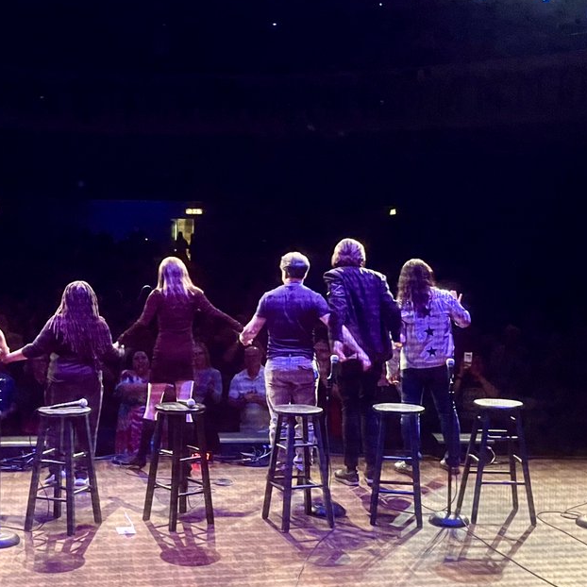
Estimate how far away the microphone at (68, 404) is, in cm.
477.5
